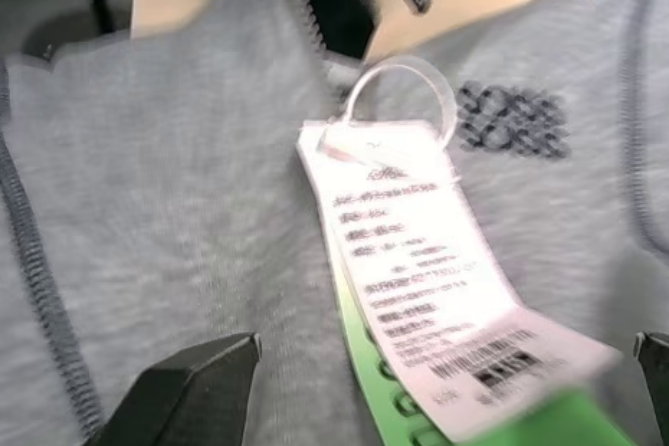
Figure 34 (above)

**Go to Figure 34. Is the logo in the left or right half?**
right

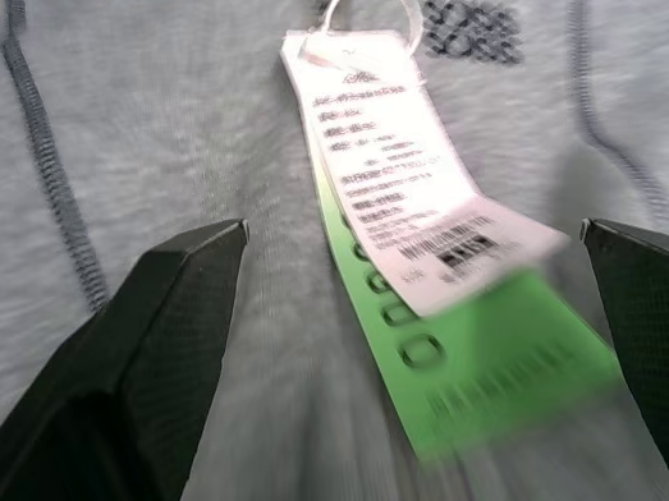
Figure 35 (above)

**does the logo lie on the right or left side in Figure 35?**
right

